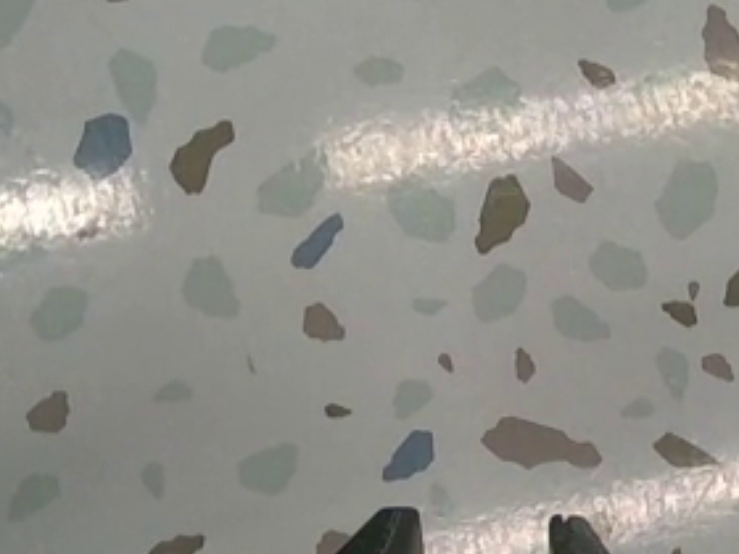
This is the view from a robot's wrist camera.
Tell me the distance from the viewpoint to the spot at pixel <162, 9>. 10.1 inches.
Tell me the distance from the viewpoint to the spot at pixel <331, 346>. 10.2 inches.
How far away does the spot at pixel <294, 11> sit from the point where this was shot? 10.2 inches.
